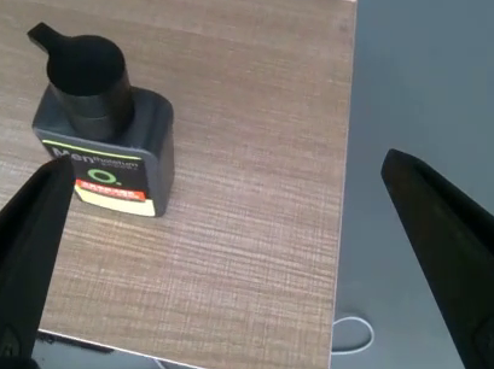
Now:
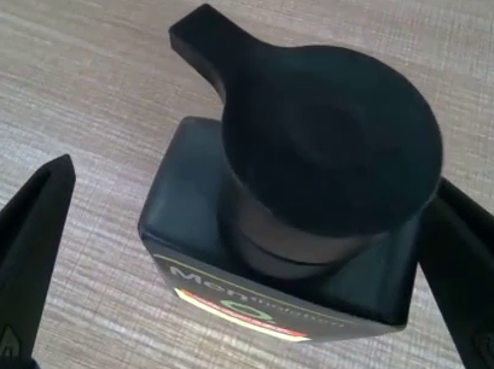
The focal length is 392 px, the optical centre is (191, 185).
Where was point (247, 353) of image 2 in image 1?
[129, 229]
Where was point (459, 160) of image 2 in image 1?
[263, 102]
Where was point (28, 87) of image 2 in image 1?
out of view
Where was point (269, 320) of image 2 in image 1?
[117, 181]
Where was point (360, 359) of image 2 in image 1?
[198, 223]
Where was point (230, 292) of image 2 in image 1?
[84, 158]
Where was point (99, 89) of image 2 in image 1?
[18, 77]
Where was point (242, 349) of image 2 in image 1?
[126, 227]
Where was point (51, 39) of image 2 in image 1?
out of view
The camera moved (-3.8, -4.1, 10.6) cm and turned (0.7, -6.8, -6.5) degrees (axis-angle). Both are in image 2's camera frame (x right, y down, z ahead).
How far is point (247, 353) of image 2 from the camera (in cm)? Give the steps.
Same point in image 1: (129, 229)
Lens distortion: small
With the camera's turn undone = (129, 229) rotated by (-0.7, 6.8, 6.5) degrees = (171, 229)
Disparity in y = 229 - 353 = -124 px
Pixels from centre = 229 - 185 = 44 px
Depth = (focal length * move down - pixels from centre * move ahead) / disparity = (392 * (-4.1) - 44 * 10.6) / (-124) = (-1607.2 - 466.4) / (-124) = -2073.6 / (-124) = 16.7 cm
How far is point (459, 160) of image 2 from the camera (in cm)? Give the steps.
Same point in image 1: (263, 102)
Lens distortion: too large to triangulate
Depth ≈ 20.1 cm
